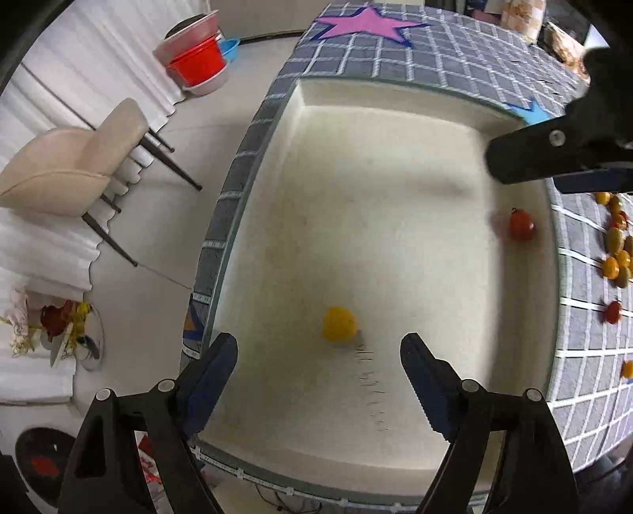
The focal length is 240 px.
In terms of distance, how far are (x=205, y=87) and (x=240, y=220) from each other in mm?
1453

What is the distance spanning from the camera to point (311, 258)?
0.151m

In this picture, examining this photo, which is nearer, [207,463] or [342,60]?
[207,463]

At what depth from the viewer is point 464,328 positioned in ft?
0.415

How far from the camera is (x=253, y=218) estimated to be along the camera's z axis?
15.0 cm

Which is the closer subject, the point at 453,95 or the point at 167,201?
the point at 453,95

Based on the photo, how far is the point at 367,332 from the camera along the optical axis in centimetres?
13.6

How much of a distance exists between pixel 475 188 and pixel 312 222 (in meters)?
0.124

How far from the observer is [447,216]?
0.144 meters

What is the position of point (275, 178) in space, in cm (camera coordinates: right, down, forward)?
(-3.1, -6.7, 16.8)

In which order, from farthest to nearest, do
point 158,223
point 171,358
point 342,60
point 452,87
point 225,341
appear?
point 158,223 > point 171,358 > point 342,60 > point 452,87 > point 225,341

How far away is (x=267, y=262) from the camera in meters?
0.156

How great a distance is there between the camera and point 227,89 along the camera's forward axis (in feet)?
3.356

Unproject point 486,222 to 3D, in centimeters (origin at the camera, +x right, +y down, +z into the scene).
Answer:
(11.7, -3.3, 13.9)

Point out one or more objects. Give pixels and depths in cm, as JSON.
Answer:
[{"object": "cream tray", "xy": [396, 119], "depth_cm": 17.1}]

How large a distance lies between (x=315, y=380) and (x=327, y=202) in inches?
4.48

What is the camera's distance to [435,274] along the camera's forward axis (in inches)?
5.39

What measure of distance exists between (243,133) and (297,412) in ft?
3.496
